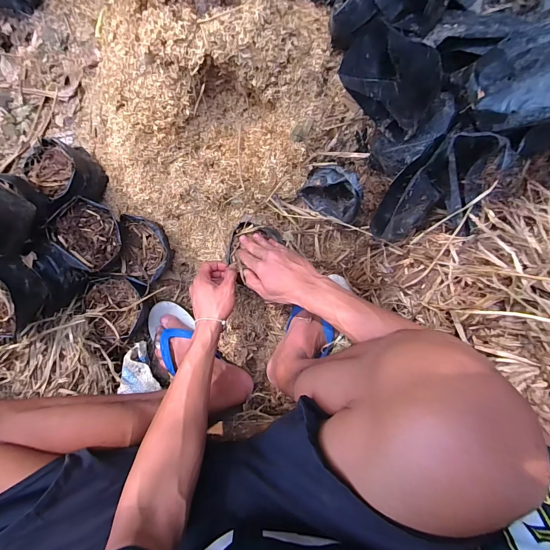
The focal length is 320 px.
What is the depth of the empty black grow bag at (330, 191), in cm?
57.6
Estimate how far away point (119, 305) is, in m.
0.594
